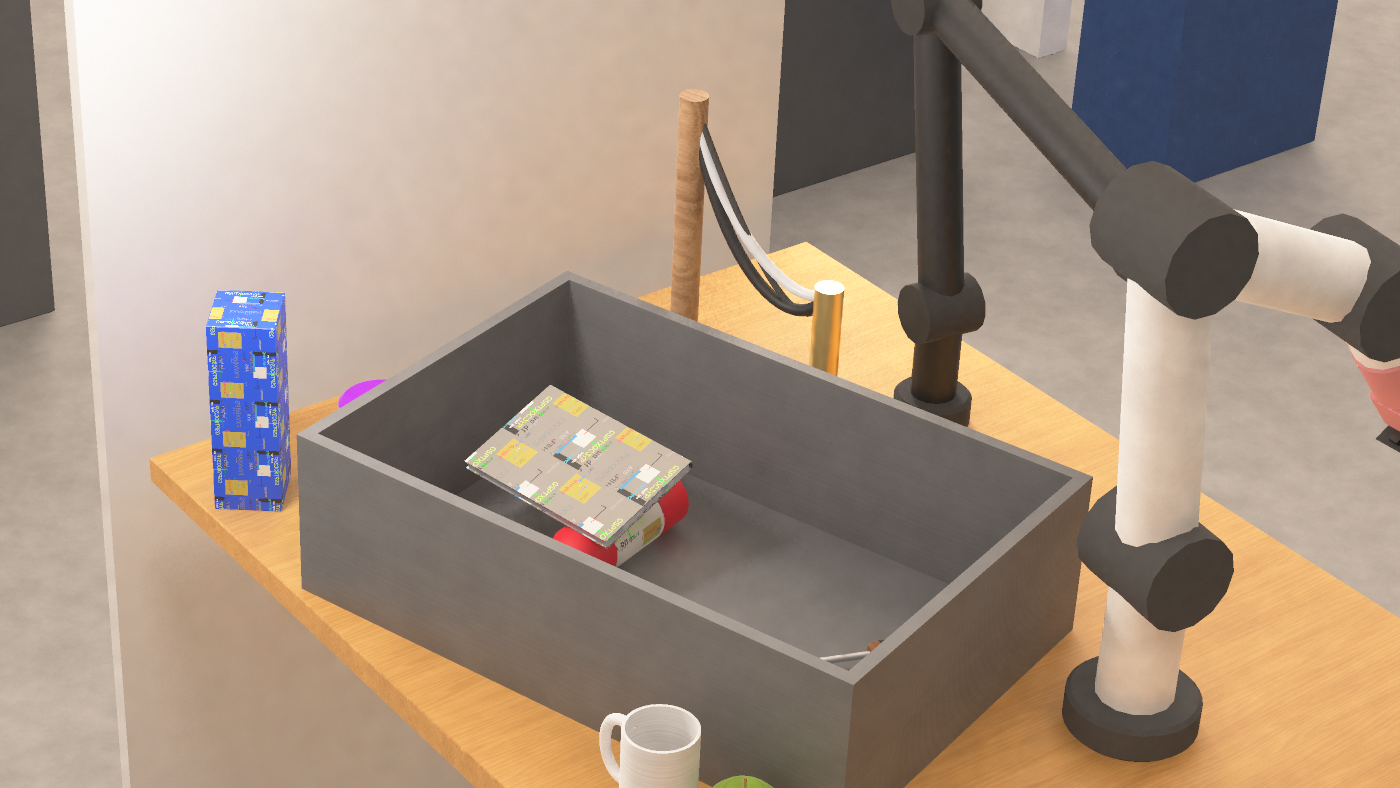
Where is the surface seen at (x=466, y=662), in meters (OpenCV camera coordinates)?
(-0.210, 0.242, 2.634)

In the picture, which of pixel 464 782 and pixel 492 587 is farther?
pixel 464 782

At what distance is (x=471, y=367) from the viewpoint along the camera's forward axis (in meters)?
2.820

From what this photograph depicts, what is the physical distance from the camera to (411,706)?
2593 millimetres

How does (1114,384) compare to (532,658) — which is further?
(1114,384)

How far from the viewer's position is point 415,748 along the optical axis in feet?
11.331

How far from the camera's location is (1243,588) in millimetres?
2800

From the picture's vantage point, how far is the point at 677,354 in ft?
9.405

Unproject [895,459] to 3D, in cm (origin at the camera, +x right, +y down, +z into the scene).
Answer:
(18.4, 6.2, 275.5)

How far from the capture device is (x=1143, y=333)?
2362 millimetres

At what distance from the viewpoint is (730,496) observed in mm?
2893

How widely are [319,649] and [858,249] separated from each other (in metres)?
1.747

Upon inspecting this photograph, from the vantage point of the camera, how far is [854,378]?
10.188ft

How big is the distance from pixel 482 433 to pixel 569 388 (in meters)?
0.136

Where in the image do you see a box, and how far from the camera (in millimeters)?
(249, 400), 2775 millimeters

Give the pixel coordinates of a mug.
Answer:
(654, 747)

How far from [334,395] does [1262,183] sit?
240.5 cm

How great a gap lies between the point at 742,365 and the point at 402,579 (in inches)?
16.09

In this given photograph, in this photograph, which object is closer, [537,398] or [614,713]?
[614,713]
